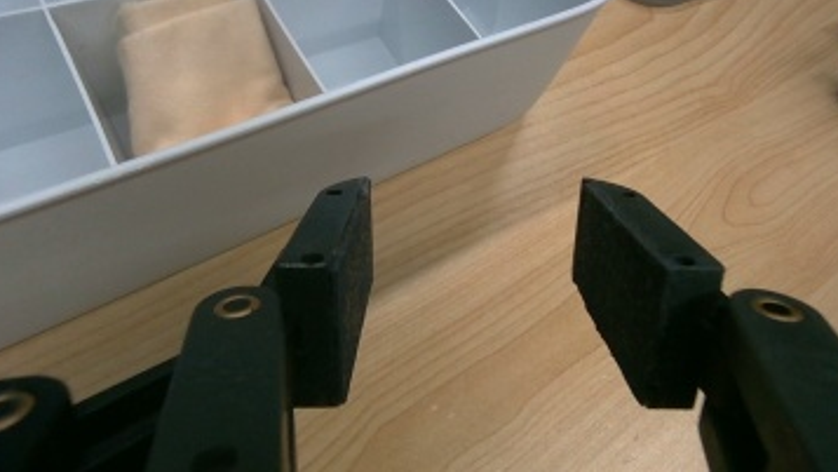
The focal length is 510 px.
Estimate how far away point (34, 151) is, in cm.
18.4
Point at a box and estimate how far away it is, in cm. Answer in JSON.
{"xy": [428, 5], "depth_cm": 20.0}
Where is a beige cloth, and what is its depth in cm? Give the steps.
Location: (198, 57)
Opposite edges: (125, 76), (264, 28)
Size in the image = √((264 − 125)² + (76 − 28)²) = 147 px
Physical size ≈ 4.5 cm
Distance from the camera = focal length × physical size ÷ size in the image = 510 × 4.5 ÷ 147 = 15.6 cm
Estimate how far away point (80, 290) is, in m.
0.147
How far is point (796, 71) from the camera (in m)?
0.308
